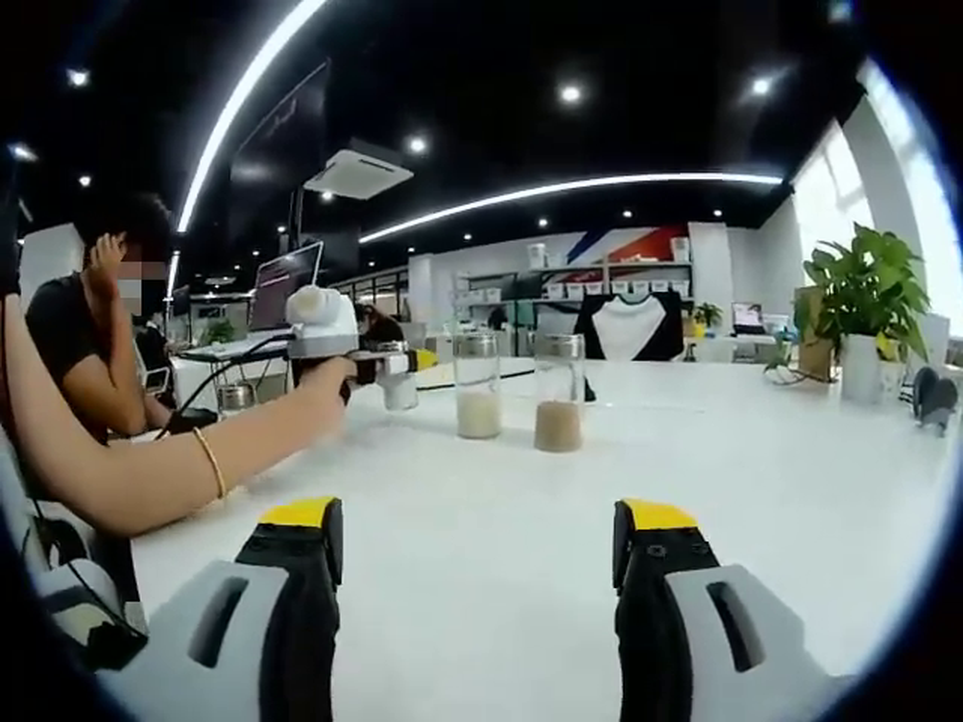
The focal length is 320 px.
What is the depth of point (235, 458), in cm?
19.6
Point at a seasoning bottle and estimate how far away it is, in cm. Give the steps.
Location: (476, 349)
Endpoints: (475, 334), (480, 437)
Span in pixels = sqrt((480 - 475)**2 + (437 - 334)**2) = 103 px
Physical span ~ 12.2 cm
Depth = focal length * physical span / span in pixels = 320 * 12.2 / 103 = 37.9 cm
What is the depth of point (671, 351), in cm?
95.6
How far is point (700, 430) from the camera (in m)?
0.33
